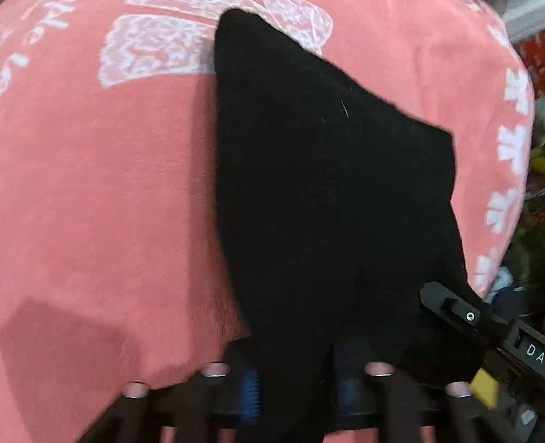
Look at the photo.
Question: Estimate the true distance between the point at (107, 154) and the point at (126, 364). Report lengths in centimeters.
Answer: Just about 10.5 centimeters.

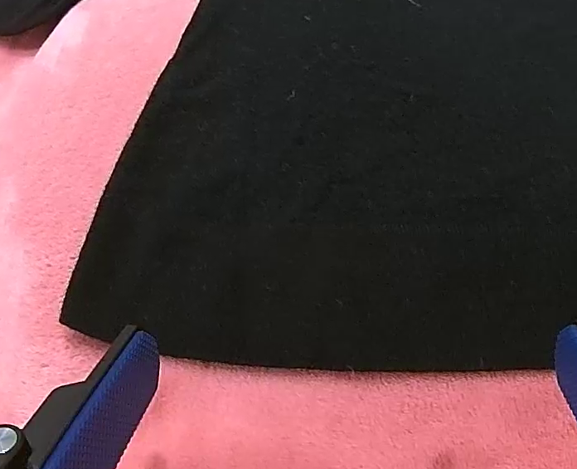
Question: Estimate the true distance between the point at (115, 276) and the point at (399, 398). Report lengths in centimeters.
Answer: Just about 12.5 centimeters.

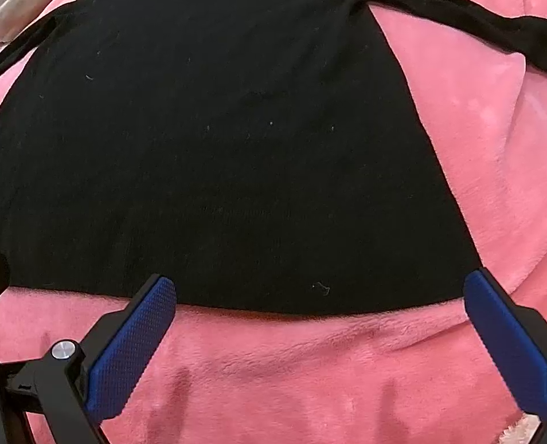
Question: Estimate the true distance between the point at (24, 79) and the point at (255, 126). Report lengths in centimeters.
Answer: Just about 28.2 centimeters.

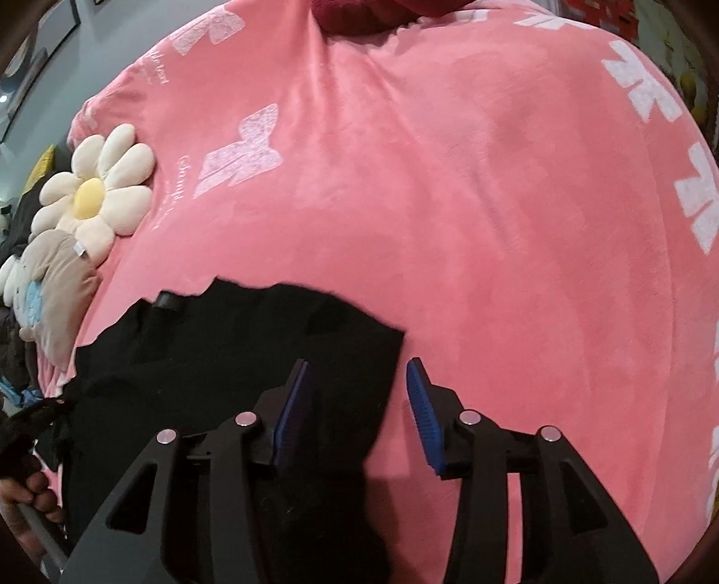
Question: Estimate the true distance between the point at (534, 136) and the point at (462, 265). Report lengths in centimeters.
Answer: Just about 15.2 centimeters.

